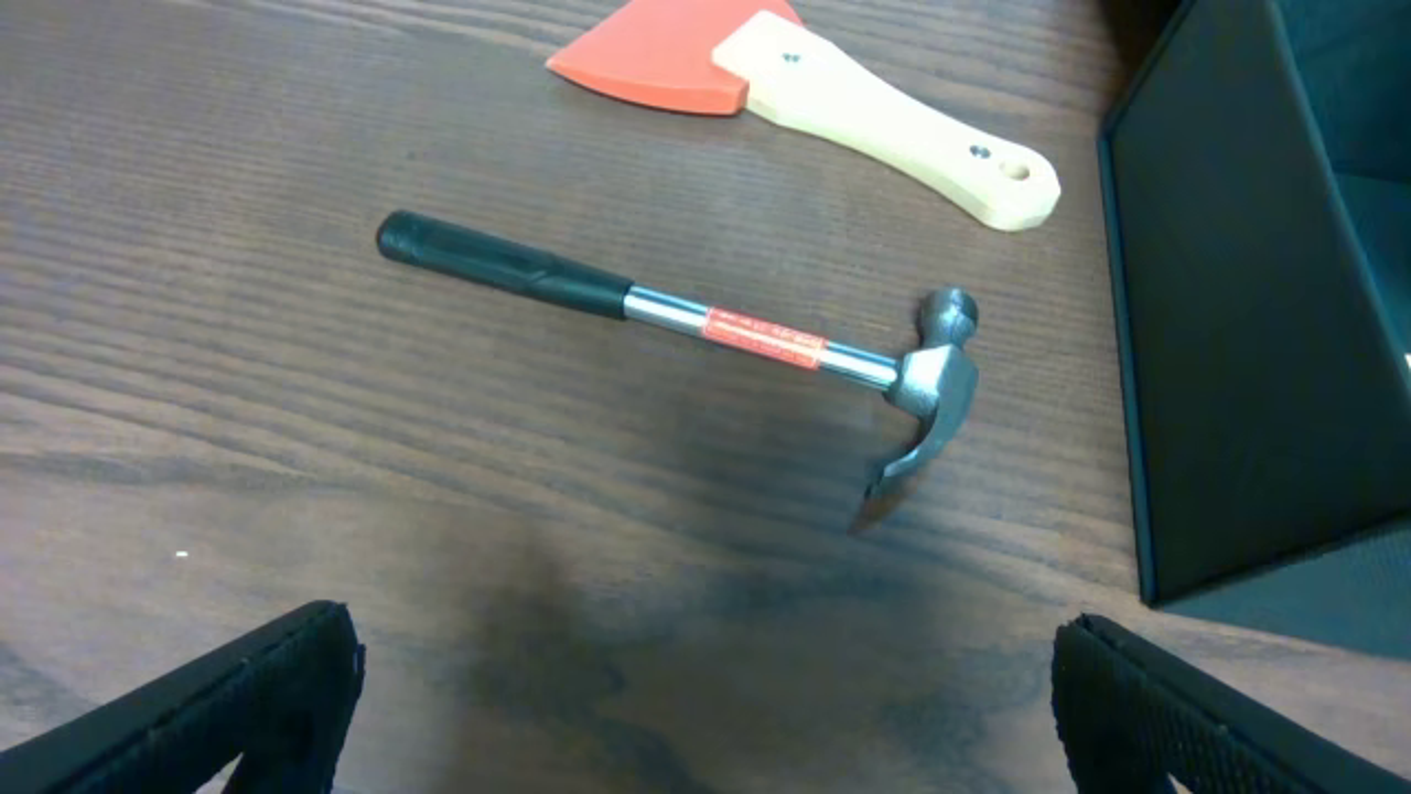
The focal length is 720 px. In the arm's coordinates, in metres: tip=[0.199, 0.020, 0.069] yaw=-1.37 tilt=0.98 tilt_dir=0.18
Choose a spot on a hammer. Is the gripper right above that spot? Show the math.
Hammer: at (922, 382)
Spot straight below the gripper: (692, 717)
Error right in the image ≈ 0.061 m
Error up in the image ≈ 0.084 m
Image right, in the arm's axes = (cos(yaw), sin(yaw)) = (cos(-1.37), sin(-1.37)) = (0.199, -0.980)
Image up, in the arm's axes = (-sin(yaw), cos(yaw)) = (0.980, 0.199)
Move = error right × image right + error up × image up = 0.061 × (0.199, -0.980) + 0.084 × (0.980, 0.199) = (0.094, -0.043) m
Goal = tip + move = (0.199, 0.020) + (0.094, -0.043) = (0.293, -0.023) m
Length of the move = √(0.094² + (-0.043)²) = 0.103 m
Lined up (within 0.02 m)? 0.103 ≥ 0.02, so no
